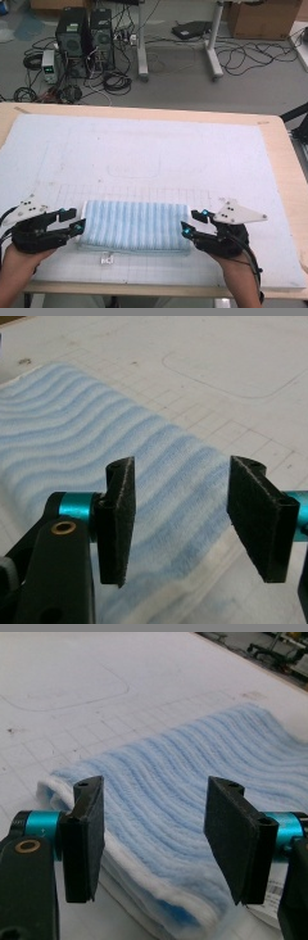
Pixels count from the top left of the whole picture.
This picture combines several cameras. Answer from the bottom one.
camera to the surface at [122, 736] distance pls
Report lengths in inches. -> About 9.8 inches.
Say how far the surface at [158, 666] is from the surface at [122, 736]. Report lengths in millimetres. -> About 205 millimetres.
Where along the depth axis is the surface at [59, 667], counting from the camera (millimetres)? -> About 311 millimetres.
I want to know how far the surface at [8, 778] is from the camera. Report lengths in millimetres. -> About 174 millimetres.
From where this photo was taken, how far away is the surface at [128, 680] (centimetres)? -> About 33.9 centimetres.
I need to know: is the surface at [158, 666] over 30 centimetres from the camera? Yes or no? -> Yes.
